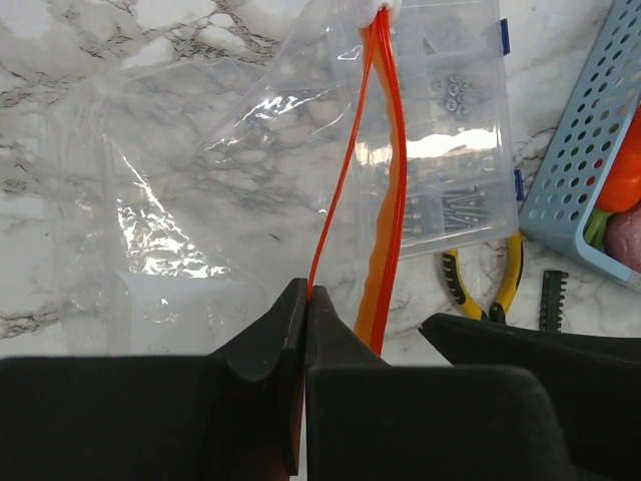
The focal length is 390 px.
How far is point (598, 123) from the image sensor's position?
319 mm

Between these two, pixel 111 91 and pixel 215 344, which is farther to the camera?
pixel 215 344

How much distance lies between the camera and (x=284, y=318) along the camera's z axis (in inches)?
4.09

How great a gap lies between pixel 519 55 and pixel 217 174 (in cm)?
29.1

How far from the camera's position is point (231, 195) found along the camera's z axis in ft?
1.040

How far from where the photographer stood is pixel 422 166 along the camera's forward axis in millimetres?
342

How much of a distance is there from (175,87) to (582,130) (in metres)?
0.339

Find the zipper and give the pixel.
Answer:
[346, 170]

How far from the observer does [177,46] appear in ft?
0.969

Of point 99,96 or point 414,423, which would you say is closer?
point 414,423

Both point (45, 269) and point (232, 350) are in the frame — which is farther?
point (45, 269)

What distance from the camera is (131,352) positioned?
0.315 m

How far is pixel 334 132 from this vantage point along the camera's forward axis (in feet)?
1.073

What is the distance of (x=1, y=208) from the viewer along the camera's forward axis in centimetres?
28.4

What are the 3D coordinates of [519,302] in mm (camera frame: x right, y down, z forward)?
(195, 56, 387)

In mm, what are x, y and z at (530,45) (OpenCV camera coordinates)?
(190, -183, 356)

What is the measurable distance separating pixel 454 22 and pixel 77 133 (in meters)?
0.296

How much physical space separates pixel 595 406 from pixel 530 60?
0.327 m

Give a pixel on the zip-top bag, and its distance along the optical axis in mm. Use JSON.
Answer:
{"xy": [181, 200], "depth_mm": 309}
